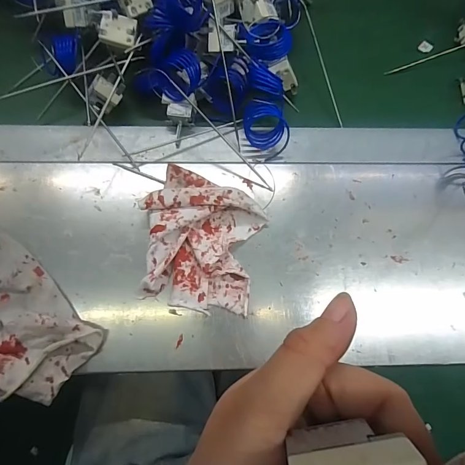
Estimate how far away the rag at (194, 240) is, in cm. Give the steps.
Endpoints: (201, 176), (201, 312)
Actual span ≈ 13.7 cm
Span in pixels = 312 - 176 = 136 px
Focal length ≈ 350 px
Distance from the camera = focal length × actual span / span in pixels = 350 × 13.7 / 136 = 35.3 cm
